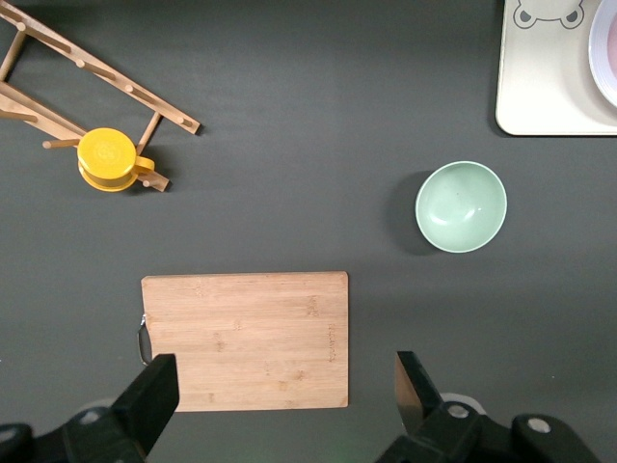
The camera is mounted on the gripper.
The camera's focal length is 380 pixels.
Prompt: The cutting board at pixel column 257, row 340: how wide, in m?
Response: The cutting board at pixel column 257, row 340: about 0.323 m.

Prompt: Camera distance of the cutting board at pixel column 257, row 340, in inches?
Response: 24.2 in or so.

